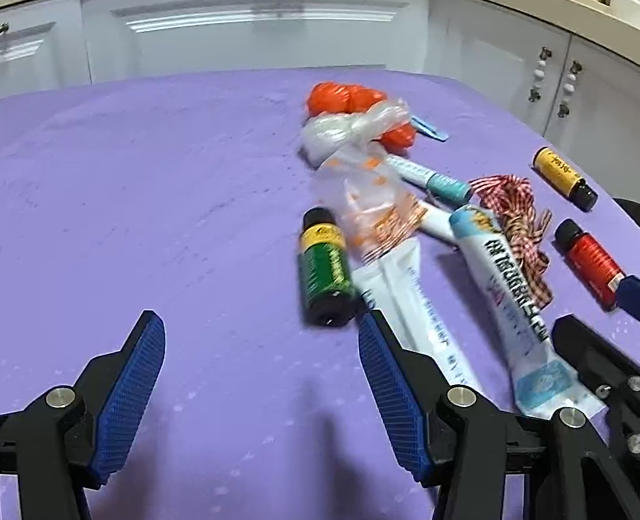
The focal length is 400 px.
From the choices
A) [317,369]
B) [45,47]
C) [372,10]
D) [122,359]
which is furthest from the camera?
[372,10]

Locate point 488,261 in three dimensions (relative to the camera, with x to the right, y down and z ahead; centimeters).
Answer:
(8.6, 0.2, 19.1)

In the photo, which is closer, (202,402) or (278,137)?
(202,402)

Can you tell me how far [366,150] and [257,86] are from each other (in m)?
0.204

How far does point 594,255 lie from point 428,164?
15.2cm

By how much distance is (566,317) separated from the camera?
0.456ft

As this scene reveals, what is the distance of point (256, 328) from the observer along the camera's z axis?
184 mm

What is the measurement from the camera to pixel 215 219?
23.8 centimetres

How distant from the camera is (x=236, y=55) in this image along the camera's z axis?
715mm

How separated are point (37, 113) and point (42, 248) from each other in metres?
0.245

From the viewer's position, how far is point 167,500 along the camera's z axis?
120 mm

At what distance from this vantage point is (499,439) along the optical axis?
2.75 inches

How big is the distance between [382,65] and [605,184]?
591 millimetres

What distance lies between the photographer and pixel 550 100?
26.07 inches

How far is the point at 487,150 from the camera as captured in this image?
346 millimetres

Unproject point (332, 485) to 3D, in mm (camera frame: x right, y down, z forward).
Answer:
(7, 86, 135)

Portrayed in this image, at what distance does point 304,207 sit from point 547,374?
0.175 meters

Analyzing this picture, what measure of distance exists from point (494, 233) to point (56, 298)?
23.5 cm

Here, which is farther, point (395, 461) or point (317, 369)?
point (317, 369)

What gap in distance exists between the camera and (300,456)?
0.468 feet

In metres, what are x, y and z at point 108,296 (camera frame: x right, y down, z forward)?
(-0.107, 0.021, 0.184)

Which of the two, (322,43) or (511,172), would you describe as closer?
(511,172)

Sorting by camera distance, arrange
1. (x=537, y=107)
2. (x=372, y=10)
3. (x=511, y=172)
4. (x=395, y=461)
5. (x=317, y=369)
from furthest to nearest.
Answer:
(x=372, y=10) → (x=537, y=107) → (x=511, y=172) → (x=317, y=369) → (x=395, y=461)
